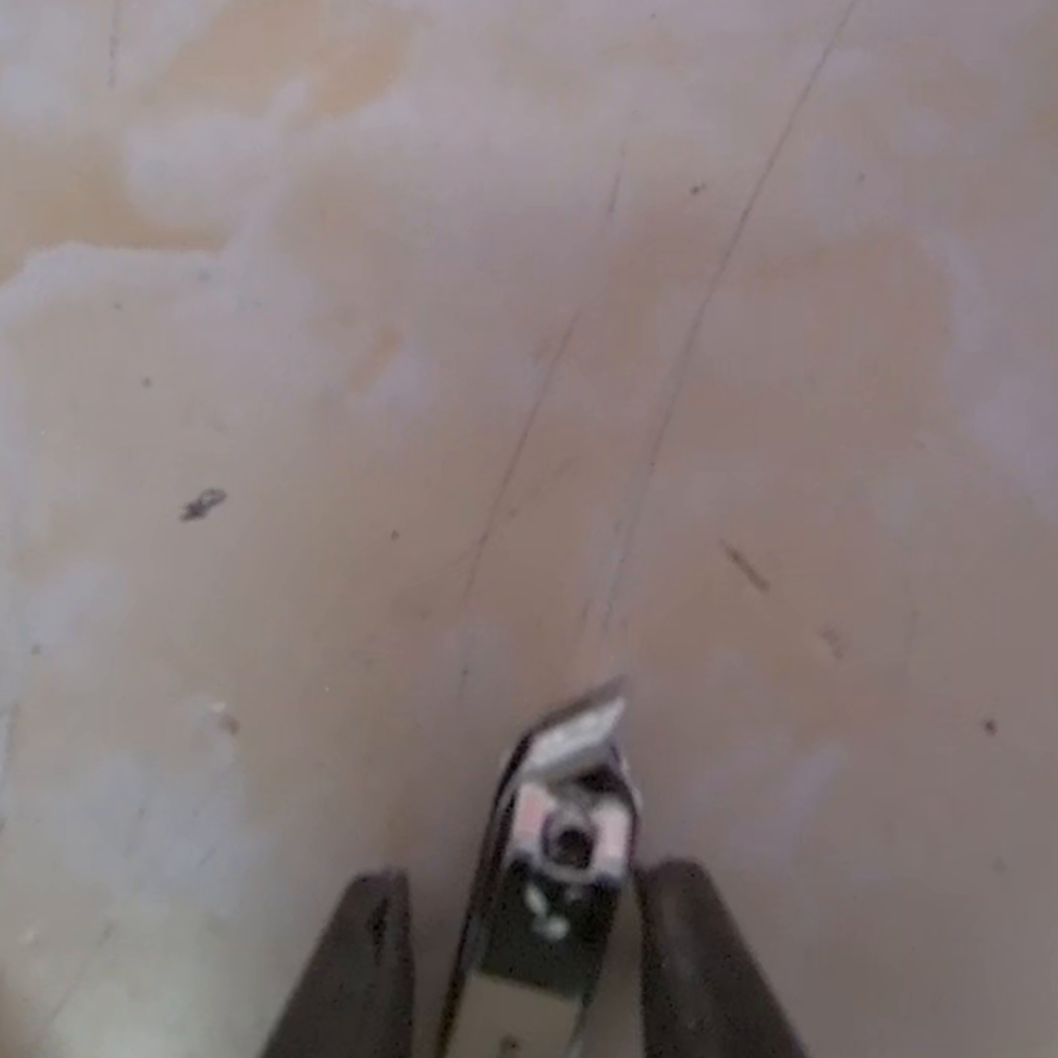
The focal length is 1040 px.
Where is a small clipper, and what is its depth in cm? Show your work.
Location: (555, 854)
Edge pixels: (450, 977), (586, 1011)
Size in the image = sqrt((586 - 450)^2 + (1011 - 977)^2) = 140 px
True size: about 1.2 cm
Depth = focal length * true size / size in the image = 1040 * 1.2 / 140 = 8.9 cm
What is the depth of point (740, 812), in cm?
9.8
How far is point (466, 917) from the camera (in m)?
0.095
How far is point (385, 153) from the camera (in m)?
0.100
